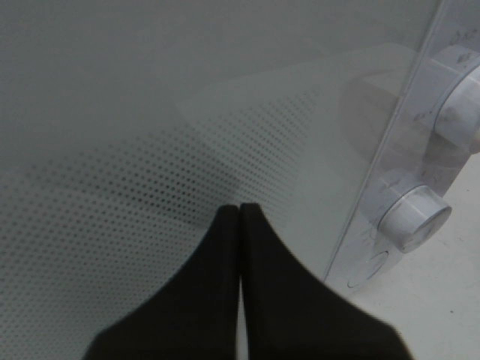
Would a ruler show the round button at (421,211) as wider than 1.8 inches? Write 1 for yes and 0 for no.
0
Estimate depth: the round button at (421,211).
~8 inches
